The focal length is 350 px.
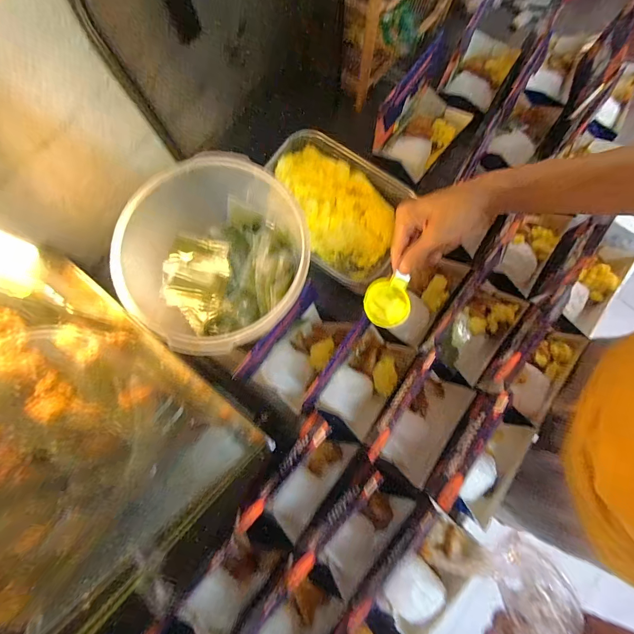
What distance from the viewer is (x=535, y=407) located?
1.864 ft

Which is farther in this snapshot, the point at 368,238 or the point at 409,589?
the point at 368,238

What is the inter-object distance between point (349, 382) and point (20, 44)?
61.1 centimetres

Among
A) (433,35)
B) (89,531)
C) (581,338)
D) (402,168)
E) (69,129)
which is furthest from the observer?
(433,35)

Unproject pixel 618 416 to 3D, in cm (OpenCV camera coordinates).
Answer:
(33.0, 10.8, 38.0)

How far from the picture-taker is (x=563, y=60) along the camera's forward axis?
0.721 meters

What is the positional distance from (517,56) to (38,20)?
789 millimetres

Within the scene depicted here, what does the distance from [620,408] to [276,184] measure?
0.483m

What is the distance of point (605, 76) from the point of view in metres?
0.573

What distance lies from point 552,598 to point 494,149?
2.167 ft

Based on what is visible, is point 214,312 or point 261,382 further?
point 261,382

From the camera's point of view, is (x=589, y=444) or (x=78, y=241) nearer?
(x=589, y=444)

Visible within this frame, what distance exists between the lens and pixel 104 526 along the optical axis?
37.6 centimetres

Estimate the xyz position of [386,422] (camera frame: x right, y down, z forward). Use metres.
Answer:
(0.096, 0.147, 0.484)

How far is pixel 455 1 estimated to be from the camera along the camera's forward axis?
2.492 feet

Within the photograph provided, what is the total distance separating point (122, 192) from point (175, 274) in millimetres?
209

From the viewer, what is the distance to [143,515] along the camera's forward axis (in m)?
0.406

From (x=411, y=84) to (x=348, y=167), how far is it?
0.532ft

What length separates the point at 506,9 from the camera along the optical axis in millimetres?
777

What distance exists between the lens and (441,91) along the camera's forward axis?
2.172ft

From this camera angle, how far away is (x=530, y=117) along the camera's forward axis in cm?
68.3

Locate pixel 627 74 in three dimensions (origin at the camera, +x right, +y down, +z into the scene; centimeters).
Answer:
(60.8, -47.6, 67.8)

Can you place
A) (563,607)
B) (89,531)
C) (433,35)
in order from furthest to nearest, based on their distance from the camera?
(433,35) > (89,531) > (563,607)
